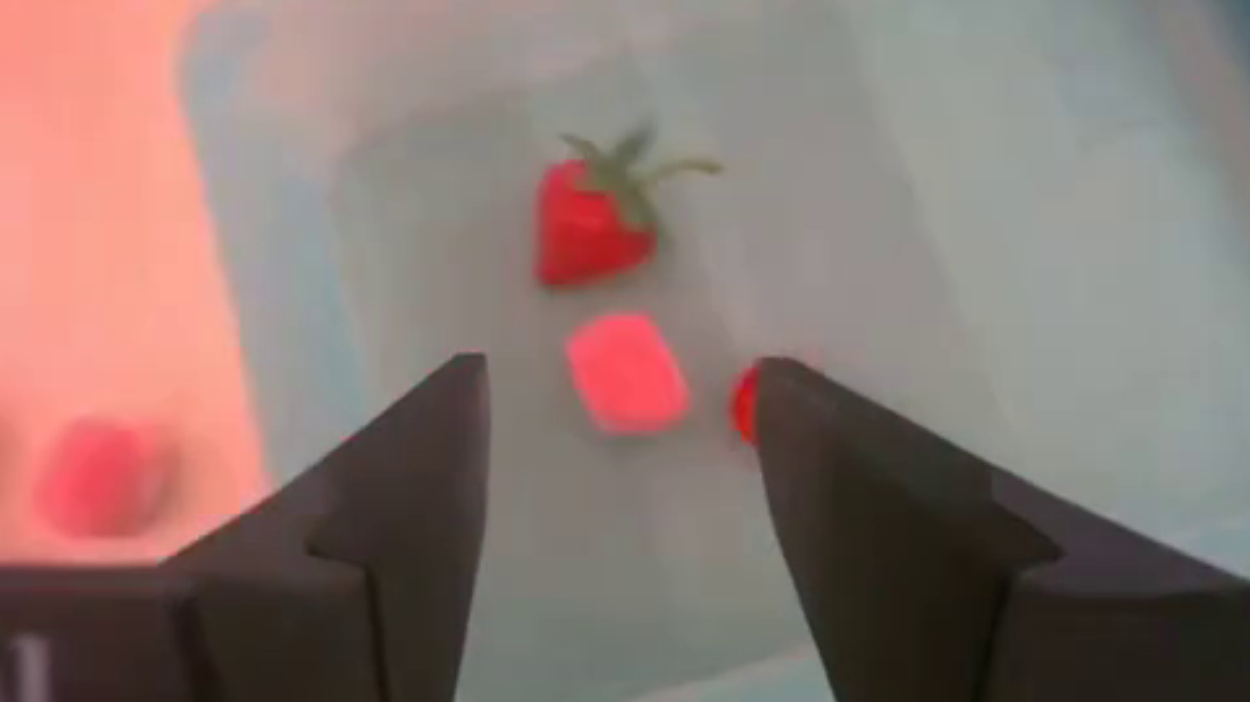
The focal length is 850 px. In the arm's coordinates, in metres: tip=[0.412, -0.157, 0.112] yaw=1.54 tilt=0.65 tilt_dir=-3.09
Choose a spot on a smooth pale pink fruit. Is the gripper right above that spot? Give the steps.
Smooth pale pink fruit: at (627, 377)
Going straight down, the gripper lands at: (598, 470)
Gap right in the image ≈ 0.006 m
Gap up in the image ≈ 0.020 m
Image right, in the arm's axes = (cos(yaw), sin(yaw)) = (cos(1.54), sin(1.54)) = (0.031, 1.000)
Image up, in the arm's axes = (-sin(yaw), cos(yaw)) = (-1.000, 0.031)
Move = gap right × image right + gap up × image up = 0.006 × (0.031, 1.000) + 0.020 × (-1.000, 0.031) = (-0.020, 0.007) m
Target = tip + move = (0.412, -0.157) + (-0.020, 0.007) = (0.392, -0.150) m
Distance to move = √((-0.020)² + 0.007²) = 0.021 m
Lined up (within 0.02 m)? 0.021 ≥ 0.02, so no
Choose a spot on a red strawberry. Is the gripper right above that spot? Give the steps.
Red strawberry: at (598, 223)
Going straight down, the gripper lands at: (598, 470)
Gap right in the image ≈ 0.000 m
Gap up in the image ≈ 0.058 m
Image right, in the arm's axes = (cos(yaw), sin(yaw)) = (cos(1.54), sin(1.54)) = (0.031, 1.000)
Image up, in the arm's axes = (-sin(yaw), cos(yaw)) = (-1.000, 0.031)
Move = gap right × image right + gap up × image up = 0.000 × (0.031, 1.000) + 0.058 × (-1.000, 0.031) = (-0.058, 0.002) m
Target = tip + move = (0.412, -0.157) + (-0.058, 0.002) = (0.354, -0.155) m
Distance to move = √((-0.058)² + 0.002²) = 0.058 m
Lined up (within 0.02 m)? 0.058 ≥ 0.02, so no
